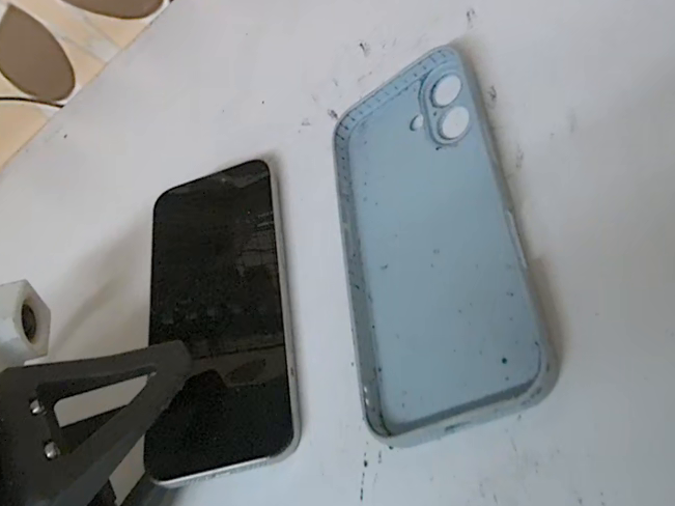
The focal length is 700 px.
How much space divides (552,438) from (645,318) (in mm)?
45

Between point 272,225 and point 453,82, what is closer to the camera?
point 453,82

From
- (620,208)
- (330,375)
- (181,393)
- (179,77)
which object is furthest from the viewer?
(179,77)

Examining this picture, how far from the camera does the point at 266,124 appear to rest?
1.282ft

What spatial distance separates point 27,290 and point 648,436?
0.959 ft

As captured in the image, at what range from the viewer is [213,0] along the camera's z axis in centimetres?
49.0

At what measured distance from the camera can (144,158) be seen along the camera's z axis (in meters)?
0.471

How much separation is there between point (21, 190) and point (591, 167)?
507 millimetres

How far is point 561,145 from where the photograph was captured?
26.5 centimetres

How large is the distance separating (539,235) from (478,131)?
5.2cm

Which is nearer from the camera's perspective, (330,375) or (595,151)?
(595,151)

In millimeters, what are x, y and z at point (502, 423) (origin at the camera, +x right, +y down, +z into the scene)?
(54, 52, 245)

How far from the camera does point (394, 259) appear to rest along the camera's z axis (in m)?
0.297

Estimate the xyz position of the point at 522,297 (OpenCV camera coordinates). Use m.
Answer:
(0.064, 0.013, 0.252)

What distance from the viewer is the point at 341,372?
297 mm

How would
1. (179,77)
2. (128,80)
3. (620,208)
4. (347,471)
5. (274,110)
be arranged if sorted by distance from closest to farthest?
1. (620,208)
2. (347,471)
3. (274,110)
4. (179,77)
5. (128,80)

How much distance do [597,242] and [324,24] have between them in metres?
0.211

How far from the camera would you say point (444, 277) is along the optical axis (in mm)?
277

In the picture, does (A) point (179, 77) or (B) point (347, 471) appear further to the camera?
(A) point (179, 77)

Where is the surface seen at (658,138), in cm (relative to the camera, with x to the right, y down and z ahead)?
(10.8, -3.8, 24.2)

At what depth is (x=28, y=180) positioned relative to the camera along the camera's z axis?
59.3cm

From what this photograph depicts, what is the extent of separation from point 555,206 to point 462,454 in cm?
8.8

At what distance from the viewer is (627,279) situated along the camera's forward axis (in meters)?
0.234
